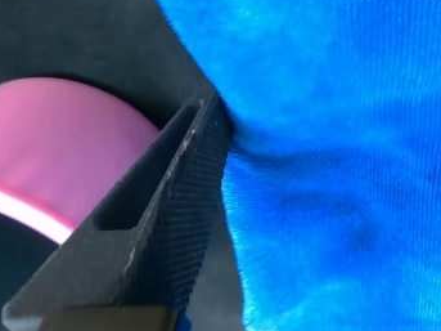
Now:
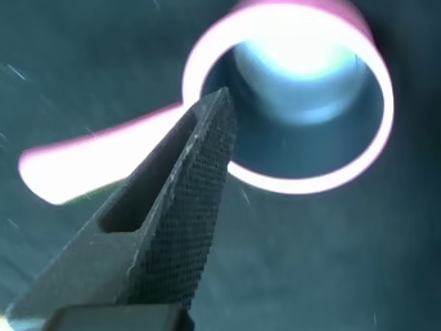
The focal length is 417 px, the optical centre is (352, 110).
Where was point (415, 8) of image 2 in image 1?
[190, 71]
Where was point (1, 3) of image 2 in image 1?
out of view
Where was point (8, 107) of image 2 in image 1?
out of view
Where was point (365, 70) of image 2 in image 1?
hidden
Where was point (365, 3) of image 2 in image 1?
[120, 78]
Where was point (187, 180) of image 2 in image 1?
on the gripper
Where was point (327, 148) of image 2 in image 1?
hidden
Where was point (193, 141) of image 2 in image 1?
on the gripper
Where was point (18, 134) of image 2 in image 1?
out of view
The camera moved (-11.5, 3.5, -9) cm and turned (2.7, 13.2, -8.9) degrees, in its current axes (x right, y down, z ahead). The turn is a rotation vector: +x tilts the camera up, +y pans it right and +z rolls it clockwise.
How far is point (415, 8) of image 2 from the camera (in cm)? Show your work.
In image 1: (190, 71)
Lens distortion: small
Corrected for the turn = (190, 71) rotated by (-2.7, -13.2, 8.9) degrees = (76, 51)
Disparity in x = 76 − 415 = -339 px
Pixels from centre = 76 − 352 = -276 px
Depth = (focal length × move right − pixels from centre × move ahead) ÷ disparity = (417 × (-11.5) − (-276) × (-9)) ÷ (-339) = (-4795.5 − 2484) ÷ (-339) = -7279.5 ÷ (-339) = 21.5 cm
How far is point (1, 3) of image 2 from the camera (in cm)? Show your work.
In image 1: out of view, so can't triangulate
Estimated depth ≈ 20.0 cm
